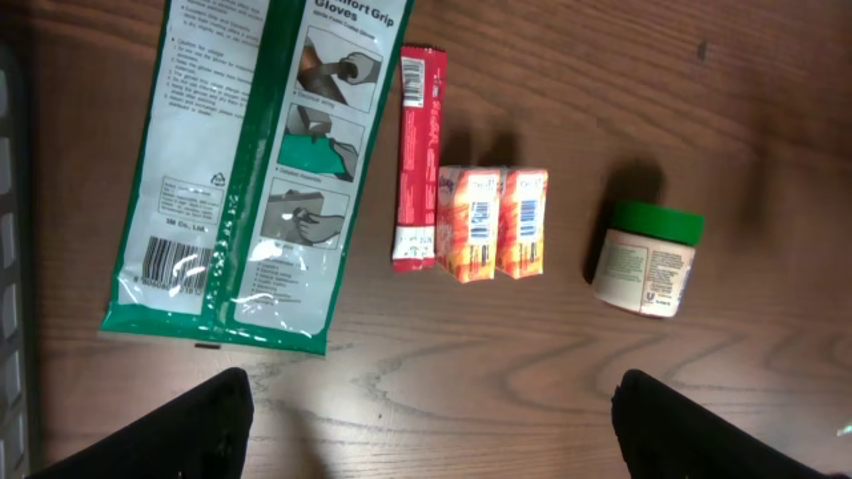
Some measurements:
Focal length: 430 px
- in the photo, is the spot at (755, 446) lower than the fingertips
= yes
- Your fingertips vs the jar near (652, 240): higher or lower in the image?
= lower
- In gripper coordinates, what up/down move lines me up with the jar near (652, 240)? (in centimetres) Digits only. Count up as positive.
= -6.9
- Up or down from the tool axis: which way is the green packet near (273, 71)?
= up
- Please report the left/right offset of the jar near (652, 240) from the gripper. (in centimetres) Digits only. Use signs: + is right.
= 16.7
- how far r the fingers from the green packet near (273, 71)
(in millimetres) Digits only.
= 233
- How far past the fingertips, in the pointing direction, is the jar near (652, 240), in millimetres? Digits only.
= 219
